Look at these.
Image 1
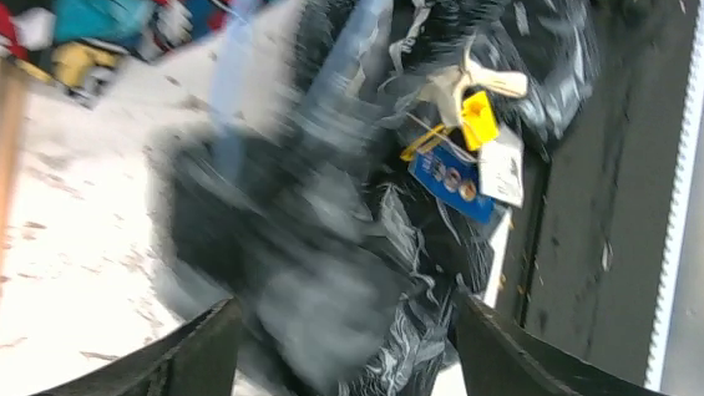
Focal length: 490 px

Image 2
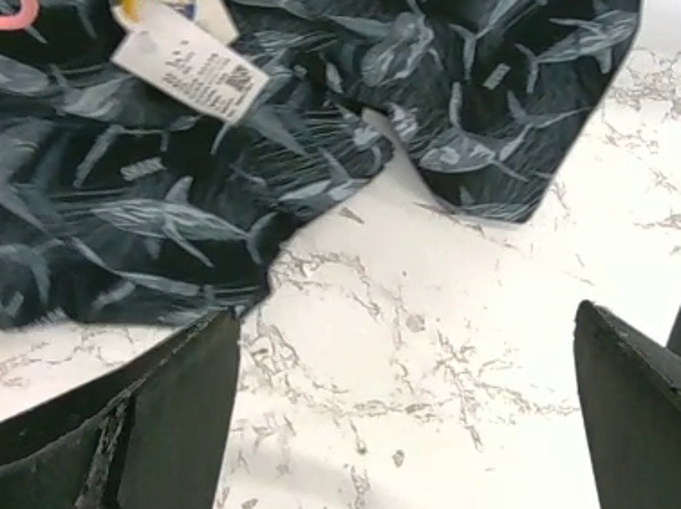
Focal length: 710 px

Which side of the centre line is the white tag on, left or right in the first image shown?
right
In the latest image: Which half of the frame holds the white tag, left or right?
left
